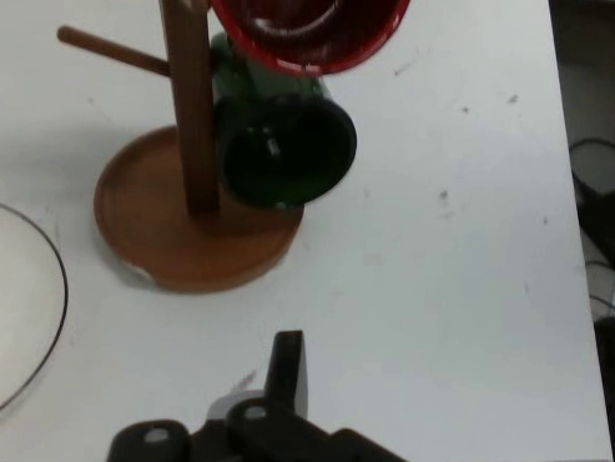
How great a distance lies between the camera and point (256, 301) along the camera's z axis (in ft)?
1.698

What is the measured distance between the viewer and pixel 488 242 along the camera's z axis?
563mm

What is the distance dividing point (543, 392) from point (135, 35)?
443 mm

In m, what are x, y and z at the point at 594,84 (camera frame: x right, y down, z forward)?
(0.558, -0.285, 1.463)

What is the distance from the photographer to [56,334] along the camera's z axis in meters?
0.476

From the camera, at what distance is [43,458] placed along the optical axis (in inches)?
17.50

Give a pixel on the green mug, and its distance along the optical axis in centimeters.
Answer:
(287, 145), 52.2 centimeters

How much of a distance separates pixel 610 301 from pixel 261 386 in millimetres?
870

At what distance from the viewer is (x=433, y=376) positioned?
495mm

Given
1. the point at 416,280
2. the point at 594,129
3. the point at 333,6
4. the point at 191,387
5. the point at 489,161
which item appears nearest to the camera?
the point at 333,6

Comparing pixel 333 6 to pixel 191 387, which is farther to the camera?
pixel 191 387

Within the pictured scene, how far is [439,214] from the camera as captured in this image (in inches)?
22.65

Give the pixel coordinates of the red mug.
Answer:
[305, 3]

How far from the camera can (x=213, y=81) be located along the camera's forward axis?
456 millimetres

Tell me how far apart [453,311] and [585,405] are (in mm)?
106

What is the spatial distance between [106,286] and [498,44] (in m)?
0.417

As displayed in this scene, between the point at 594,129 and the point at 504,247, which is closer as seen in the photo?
the point at 504,247

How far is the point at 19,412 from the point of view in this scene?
1.508ft

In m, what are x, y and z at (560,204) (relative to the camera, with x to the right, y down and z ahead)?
(0.200, -0.021, 0.591)
